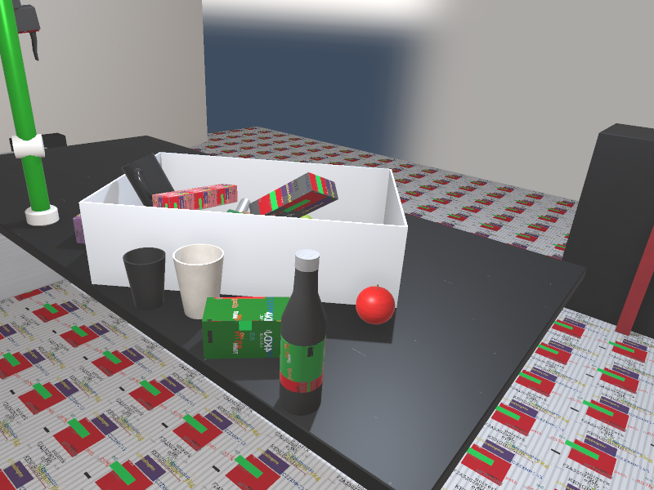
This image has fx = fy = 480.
Query: For this image, determine the depth of the box at [297, 198]. I need it in mm. Leave out the unit.
Result: 977
Query: What's the depth of the cup at [146, 276] in this frame in mm? Leave out the unit.
Result: 831
Query: At what distance from the camera does the mug at [147, 178] appear in mm? Leave out the unit.
Result: 971
Query: Give me the range from the camera to the spot at pixel [220, 328]. I need it in mm. Leave out the unit.
Result: 730
Query: How far do you reckon the spot at pixel [451, 453] is from the cup at [146, 276] in mm? Leave out the unit.
Result: 564
Query: Need depth of the spot at pixel [330, 207] from the camera. I need it in mm. Leave out the unit.
Result: 1269
